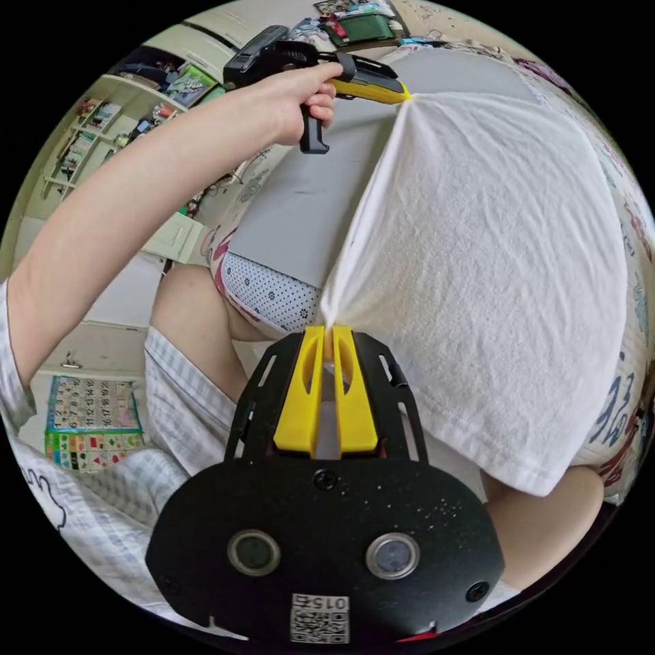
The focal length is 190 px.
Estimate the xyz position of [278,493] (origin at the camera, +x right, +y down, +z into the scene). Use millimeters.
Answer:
(-14, 43, 41)

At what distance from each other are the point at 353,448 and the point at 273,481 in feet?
0.093

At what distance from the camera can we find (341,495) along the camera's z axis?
0.042 m

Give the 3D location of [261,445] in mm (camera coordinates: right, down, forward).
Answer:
(-24, 38, 58)

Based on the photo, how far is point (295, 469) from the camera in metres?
0.048

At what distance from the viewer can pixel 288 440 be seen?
6.1 cm

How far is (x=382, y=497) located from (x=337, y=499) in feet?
0.041

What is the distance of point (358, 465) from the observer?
0.160ft

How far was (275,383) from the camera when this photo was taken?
0.265ft

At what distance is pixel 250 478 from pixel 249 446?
15 mm

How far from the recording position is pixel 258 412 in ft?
0.227

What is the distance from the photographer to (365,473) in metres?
0.046

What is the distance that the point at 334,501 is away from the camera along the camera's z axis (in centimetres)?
4.0

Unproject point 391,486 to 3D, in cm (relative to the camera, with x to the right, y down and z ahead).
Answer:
(1.8, 4.3, 4.3)

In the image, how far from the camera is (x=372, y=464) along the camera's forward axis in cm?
4.9
